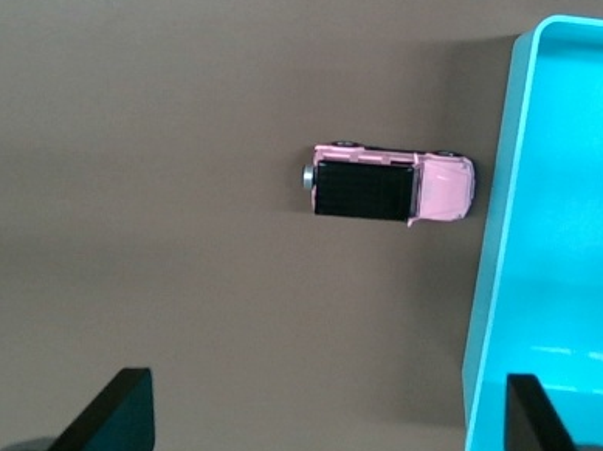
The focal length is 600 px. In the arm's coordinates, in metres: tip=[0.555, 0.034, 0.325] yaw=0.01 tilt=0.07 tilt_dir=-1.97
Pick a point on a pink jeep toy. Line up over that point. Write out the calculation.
Pink jeep toy: pixel (355, 179)
Spot straight below the gripper: (367, 174)
Gap right in the picture ~ -0.008 m
Gap up in the picture ~ -0.003 m
Picture right, in the arm's axes = (cos(yaw), sin(yaw)) = (cos(0.01), sin(0.01)) = (1.000, 0.010)
Picture up, in the arm's axes = (-sin(yaw), cos(yaw)) = (-0.010, 1.000)
Move = gap right * picture right + gap up * picture up = -0.008 * (1.000, 0.010) + (-0.003) * (-0.010, 1.000) = (-0.008, -0.003) m
Target = tip + move = (0.555, 0.034) + (-0.008, -0.003) = (0.547, 0.031) m
Length of the move = sqrt((-0.008)**2 + (-0.003)**2) = 0.009 m
Already lined up (within 0.02 m)? 0.009 < 0.02, so yes
